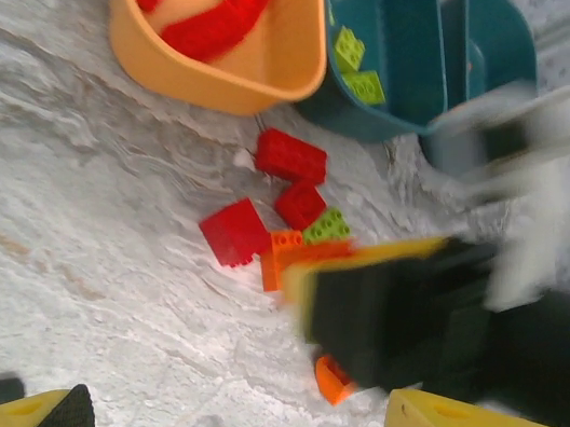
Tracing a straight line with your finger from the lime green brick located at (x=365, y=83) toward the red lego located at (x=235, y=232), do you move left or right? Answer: Left.
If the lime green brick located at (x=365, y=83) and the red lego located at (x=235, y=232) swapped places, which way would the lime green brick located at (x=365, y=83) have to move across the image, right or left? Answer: Left.
